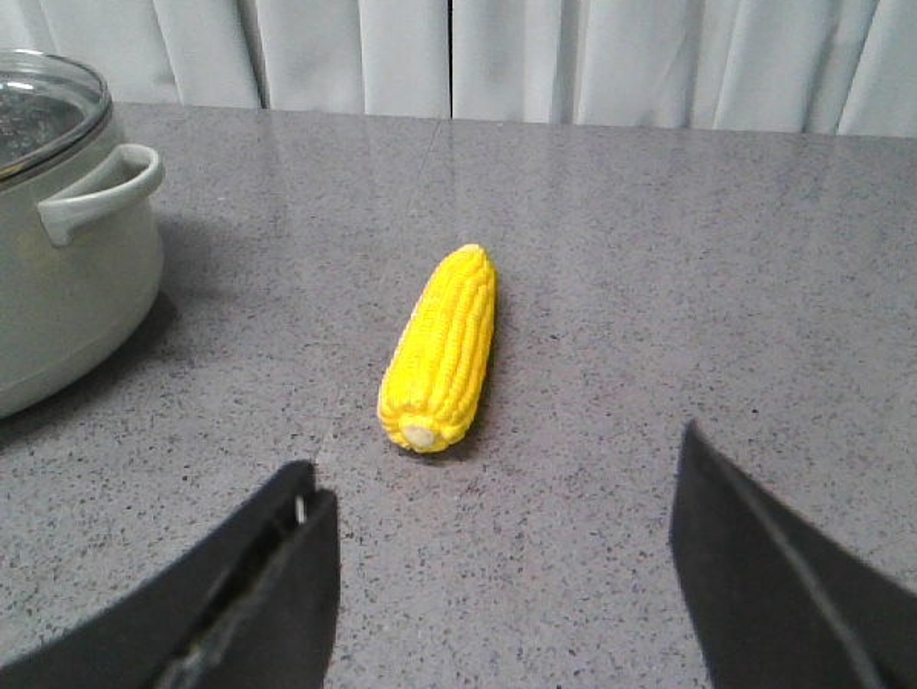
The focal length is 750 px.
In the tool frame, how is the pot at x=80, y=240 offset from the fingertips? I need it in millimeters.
212 mm to the left; 35 mm down; 275 mm forward.
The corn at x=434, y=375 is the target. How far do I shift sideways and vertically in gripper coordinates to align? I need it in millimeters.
31 mm to the left; 98 mm down.
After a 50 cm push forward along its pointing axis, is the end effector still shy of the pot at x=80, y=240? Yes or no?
No.
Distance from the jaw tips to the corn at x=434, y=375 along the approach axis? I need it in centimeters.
~24.8 cm.
